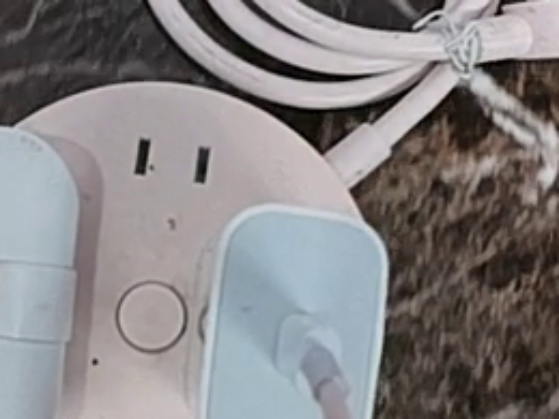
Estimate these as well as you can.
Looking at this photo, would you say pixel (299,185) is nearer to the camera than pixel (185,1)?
yes
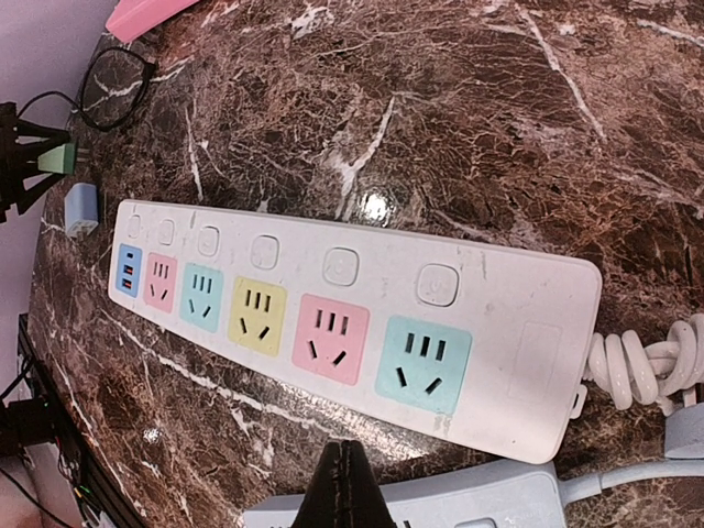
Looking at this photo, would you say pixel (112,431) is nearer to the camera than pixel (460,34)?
no
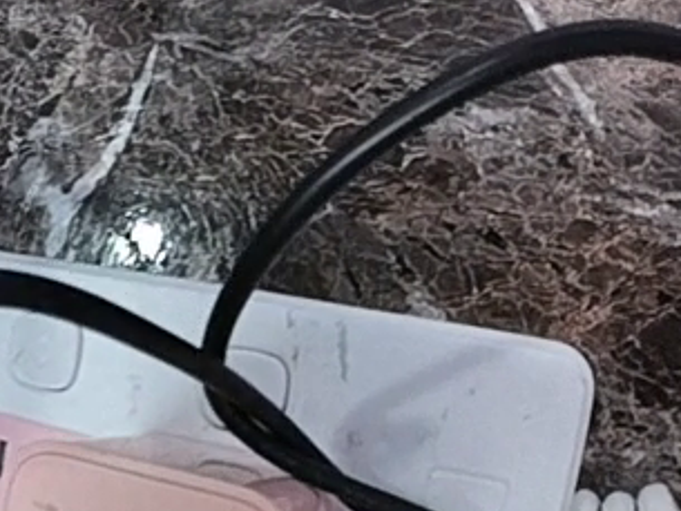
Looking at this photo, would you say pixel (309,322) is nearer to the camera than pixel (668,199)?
yes
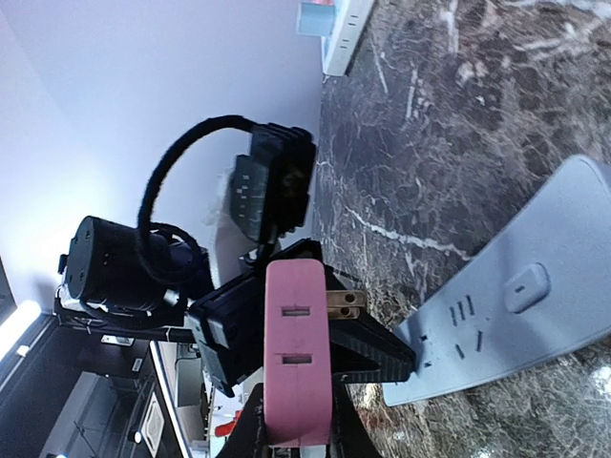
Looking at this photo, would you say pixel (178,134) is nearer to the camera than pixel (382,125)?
no
